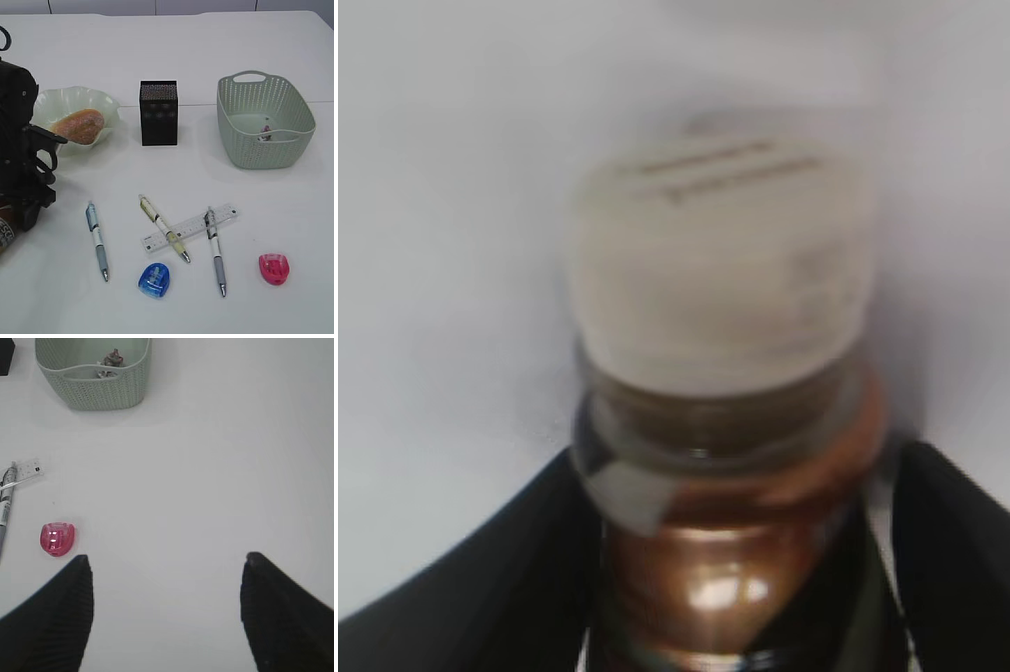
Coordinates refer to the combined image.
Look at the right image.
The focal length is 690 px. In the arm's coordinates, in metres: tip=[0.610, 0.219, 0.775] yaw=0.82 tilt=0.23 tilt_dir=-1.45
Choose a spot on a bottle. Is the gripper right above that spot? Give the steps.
Bottle: at (722, 532)
Where the gripper would land: (753, 465)
Offset right in the image ≈ 0.002 m
Offset up in the image ≈ 0.025 m, ignoring height (the point only appears below the landing spot because of the viewpoint)
Image right, in the arm's axes = (cos(yaw), sin(yaw)) = (cos(0.82), sin(0.82)) = (0.682, 0.731)
Image up, in the arm's axes = (-sin(yaw), cos(yaw)) = (-0.731, 0.682)
Move = offset right · image right + offset up · image up = 0.002 · (0.682, 0.731) + 0.025 · (-0.731, 0.682) = (-0.017, 0.019) m
New position = tip + move = (0.610, 0.219) + (-0.017, 0.019) = (0.593, 0.238) m
Length of the move = √((-0.017)² + 0.019²) = 0.025 m
Lined up (within 0.02 m)? 0.025 ≥ 0.02, so no
